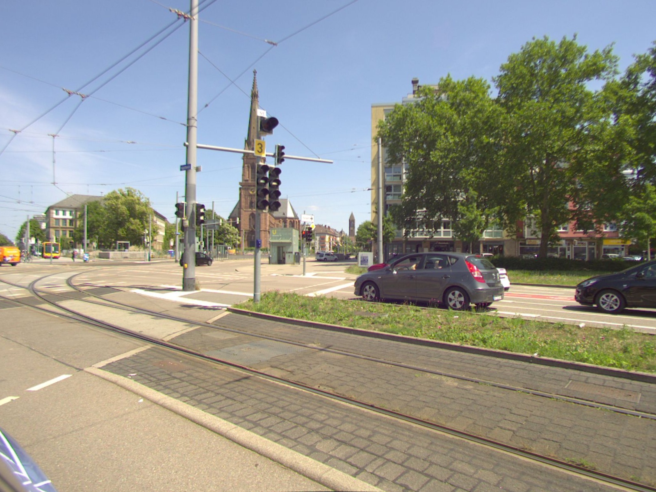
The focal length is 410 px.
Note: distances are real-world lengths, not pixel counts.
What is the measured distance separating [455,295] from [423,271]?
110 cm

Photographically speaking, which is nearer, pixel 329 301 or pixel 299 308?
pixel 299 308

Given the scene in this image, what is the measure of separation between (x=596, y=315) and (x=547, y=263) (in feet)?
96.3

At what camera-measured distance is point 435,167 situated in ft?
135

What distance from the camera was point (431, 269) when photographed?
10.5m

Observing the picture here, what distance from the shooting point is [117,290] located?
16.1 metres

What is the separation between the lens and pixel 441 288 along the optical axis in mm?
10301

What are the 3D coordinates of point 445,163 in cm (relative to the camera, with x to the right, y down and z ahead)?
(1113, -757, 3860)

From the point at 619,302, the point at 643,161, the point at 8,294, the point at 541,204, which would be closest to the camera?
the point at 619,302

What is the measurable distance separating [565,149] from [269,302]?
33801mm

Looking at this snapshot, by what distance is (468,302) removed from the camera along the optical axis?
31.9ft

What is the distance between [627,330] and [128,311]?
10.7 m

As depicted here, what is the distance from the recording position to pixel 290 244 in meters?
48.6

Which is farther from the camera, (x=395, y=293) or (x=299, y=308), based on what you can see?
(x=395, y=293)

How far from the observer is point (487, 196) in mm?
40558

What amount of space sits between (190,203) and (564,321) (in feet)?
40.4

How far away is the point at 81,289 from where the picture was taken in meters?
17.3

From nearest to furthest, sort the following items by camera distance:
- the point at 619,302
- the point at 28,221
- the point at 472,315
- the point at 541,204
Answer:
the point at 472,315 → the point at 619,302 → the point at 541,204 → the point at 28,221

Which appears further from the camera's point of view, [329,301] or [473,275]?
[329,301]

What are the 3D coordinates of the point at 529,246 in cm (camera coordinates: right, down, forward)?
(3101, 3, 6236)

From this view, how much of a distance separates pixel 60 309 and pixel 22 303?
7.72 feet

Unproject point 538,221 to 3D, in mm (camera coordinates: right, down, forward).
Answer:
(23246, -2669, 44894)

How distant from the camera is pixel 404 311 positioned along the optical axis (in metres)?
9.04
